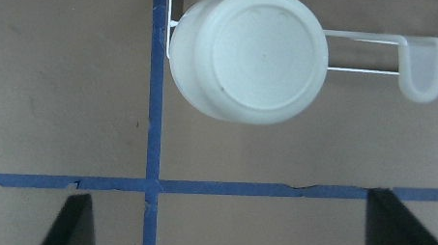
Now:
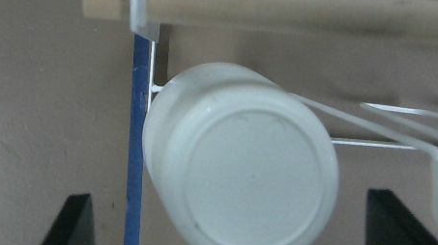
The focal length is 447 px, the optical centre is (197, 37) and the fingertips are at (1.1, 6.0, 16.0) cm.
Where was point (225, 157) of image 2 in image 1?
[243, 39]
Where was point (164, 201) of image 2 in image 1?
[197, 73]
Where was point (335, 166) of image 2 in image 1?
[325, 48]
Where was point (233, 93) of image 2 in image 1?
out of view
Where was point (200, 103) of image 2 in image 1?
[224, 1]
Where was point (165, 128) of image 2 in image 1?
[195, 27]
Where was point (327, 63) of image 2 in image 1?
[321, 1]
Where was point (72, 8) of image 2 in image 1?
out of view
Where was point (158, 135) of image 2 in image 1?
[188, 36]
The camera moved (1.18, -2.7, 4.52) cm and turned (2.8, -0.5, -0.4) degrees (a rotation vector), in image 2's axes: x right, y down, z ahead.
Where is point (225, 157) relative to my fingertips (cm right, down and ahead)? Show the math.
Match in image 1: (243, 39)
Lens distortion: small
With the camera's turn undone = (243, 39) rotated by (-2.8, 0.5, 0.4) degrees = (247, 61)
Parallax in y = 61 − 157 = -96 px
Pixels from centre = 61 − 37 = 24 px
Depth = (focal length × move down − pixels from centre × move ahead) ÷ parallax = (447 × (-2.7) − 24 × 4.52) ÷ (-96) = (-1206.9 − 108.48) ÷ (-96) = -1315.38 ÷ (-96) = 13.7 cm
Right of the camera = (x − centre x) × depth ÷ focal length = (225 − 197) × 13.7 ÷ 447 = 0.9 cm
Down from the camera = (y − centre y) × depth ÷ focal length = (157 − 37) × 13.7 ÷ 447 = 3.7 cm
From the fingertips = (right, down, depth) − fingertips = (0.9, 3.7, 13.7) − (1.1, 6.0, 16.0) = (-0.2, -2.3, -2.3) cm
Would the fingertips close on that exact spot? no
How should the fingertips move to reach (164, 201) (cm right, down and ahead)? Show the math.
Match in image 1: (197, 73)
Lens distortion: small
With the camera's turn undone = (197, 73) rotated by (-2.8, 0.5, 0.4) degrees = (201, 95)
Parallax in y = 95 − 201 = -106 px
Pixels from centre = 95 − 37 = 58 px
Depth = (focal length × move down − pixels from centre × move ahead) ÷ parallax = (447 × (-2.7) − 58 × 4.52) ÷ (-106) = (-1206.9 − 262.16) ÷ (-106) = -1469.06 ÷ (-106) = 13.9 cm
Right of the camera = (x − centre x) × depth ÷ focal length = (164 − 197) × 13.9 ÷ 447 = -1.0 cm
Down from the camera = (y − centre y) × depth ÷ focal length = (201 − 37) × 13.9 ÷ 447 = 5.1 cm
From the fingertips = (right, down, depth) − fingertips = (-1.0, 5.1, 13.9) − (1.1, 6.0, 16.0) = (-2.1, -0.9, -2.1) cm
Would the fingertips close on that exact spot? maybe
